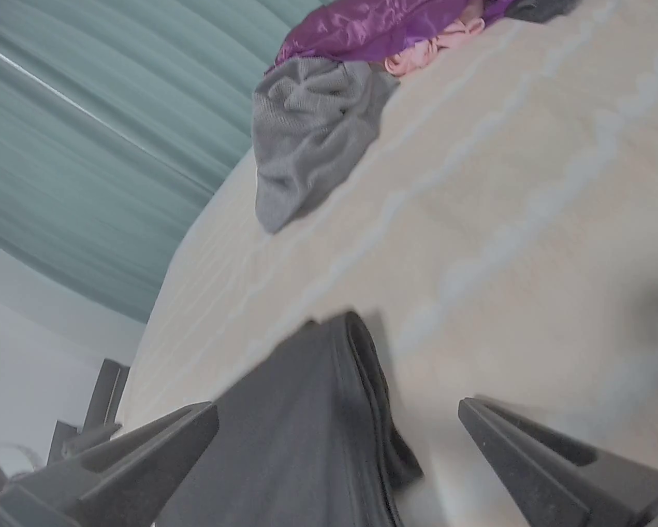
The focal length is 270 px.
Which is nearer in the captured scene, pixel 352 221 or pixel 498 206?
pixel 498 206

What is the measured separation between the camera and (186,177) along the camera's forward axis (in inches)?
57.75

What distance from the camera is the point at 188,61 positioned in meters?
1.069

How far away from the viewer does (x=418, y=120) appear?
21.4 cm

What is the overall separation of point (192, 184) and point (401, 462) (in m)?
1.748

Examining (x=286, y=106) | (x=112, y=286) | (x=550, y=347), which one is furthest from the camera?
(x=112, y=286)

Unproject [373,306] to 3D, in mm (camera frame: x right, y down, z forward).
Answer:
(25, 25, 152)

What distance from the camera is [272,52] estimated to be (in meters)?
1.122

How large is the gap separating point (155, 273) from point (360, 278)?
2.227m

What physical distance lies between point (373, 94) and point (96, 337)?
2.719 m

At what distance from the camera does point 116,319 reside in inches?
81.13

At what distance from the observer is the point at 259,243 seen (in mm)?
348

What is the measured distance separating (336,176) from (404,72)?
0.181 m

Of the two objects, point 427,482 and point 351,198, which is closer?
point 427,482

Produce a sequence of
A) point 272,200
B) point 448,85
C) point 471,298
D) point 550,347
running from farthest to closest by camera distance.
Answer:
point 272,200 → point 448,85 → point 471,298 → point 550,347

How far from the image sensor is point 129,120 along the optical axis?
117.7 cm

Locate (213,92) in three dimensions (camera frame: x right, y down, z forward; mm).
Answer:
(-600, -889, 1196)

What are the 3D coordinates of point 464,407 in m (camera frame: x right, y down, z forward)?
(0.050, 0.053, 0.085)

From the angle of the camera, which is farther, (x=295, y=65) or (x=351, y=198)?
(x=295, y=65)

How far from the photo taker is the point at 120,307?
6.799 feet

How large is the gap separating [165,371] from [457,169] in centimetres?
53.6

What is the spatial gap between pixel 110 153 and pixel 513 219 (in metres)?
1.909

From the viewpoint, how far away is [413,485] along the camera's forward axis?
0.283ft
